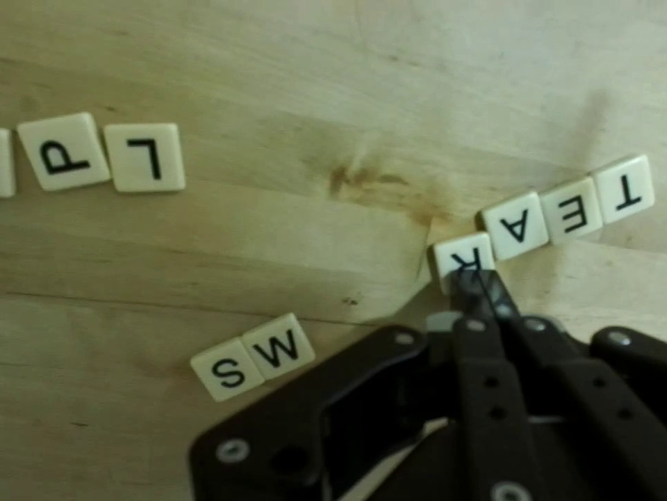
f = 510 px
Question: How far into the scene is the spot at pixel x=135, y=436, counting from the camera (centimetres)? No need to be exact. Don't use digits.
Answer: nineteen centimetres

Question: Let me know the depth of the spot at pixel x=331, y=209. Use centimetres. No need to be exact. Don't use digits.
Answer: sixteen centimetres

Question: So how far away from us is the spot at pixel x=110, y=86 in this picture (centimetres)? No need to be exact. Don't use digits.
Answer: fourteen centimetres

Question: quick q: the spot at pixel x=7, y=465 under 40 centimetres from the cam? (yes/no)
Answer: yes

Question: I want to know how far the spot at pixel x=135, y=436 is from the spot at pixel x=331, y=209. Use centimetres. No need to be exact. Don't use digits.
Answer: eleven centimetres

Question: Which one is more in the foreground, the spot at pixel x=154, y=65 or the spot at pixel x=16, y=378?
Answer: the spot at pixel x=154, y=65

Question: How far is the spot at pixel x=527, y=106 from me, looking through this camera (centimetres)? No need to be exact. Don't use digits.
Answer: fifteen centimetres

